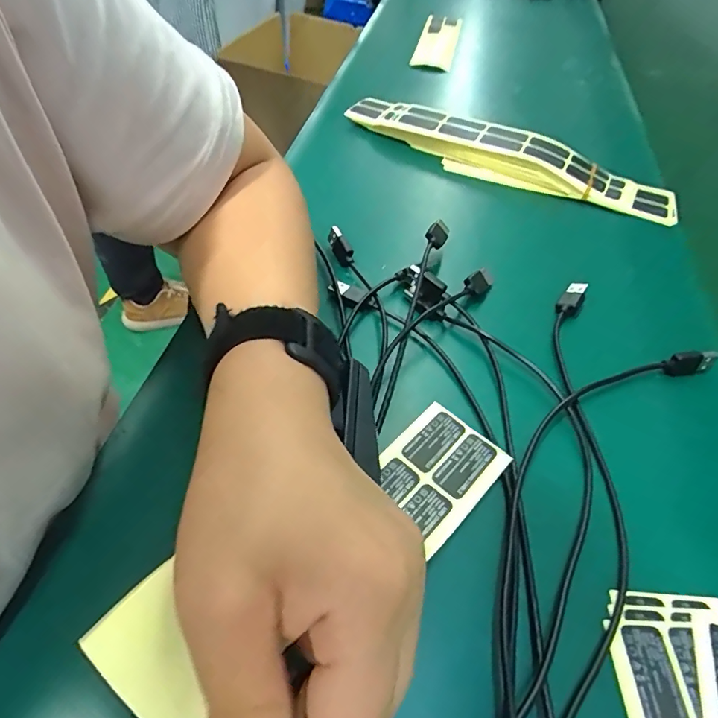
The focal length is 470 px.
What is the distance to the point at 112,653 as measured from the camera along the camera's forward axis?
0.135 metres

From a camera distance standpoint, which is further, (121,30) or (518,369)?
(518,369)

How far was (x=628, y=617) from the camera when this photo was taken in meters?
0.206

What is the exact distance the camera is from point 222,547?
0.119 m

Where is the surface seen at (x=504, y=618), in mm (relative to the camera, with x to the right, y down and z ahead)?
(62, 111, 202)

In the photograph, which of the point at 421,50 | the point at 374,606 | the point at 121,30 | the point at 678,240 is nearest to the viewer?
the point at 374,606

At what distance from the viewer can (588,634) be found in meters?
0.203

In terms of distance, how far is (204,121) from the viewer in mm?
221

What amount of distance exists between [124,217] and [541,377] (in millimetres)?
238

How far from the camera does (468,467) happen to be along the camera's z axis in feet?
0.793

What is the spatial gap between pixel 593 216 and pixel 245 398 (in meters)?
0.382

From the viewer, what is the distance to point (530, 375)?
28.4 cm

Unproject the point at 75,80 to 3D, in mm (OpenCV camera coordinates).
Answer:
(-103, -101, 171)

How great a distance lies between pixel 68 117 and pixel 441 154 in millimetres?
332

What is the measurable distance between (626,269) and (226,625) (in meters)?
0.474

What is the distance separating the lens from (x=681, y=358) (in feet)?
0.929

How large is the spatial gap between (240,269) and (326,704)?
18.7 centimetres

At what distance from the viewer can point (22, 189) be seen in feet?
0.550

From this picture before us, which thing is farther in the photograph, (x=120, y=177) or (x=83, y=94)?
(x=120, y=177)

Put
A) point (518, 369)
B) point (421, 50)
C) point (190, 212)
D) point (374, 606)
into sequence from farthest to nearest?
1. point (421, 50)
2. point (518, 369)
3. point (190, 212)
4. point (374, 606)

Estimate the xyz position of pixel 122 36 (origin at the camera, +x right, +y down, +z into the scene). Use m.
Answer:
(-0.093, -0.127, 0.185)

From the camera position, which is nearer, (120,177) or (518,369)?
(120,177)
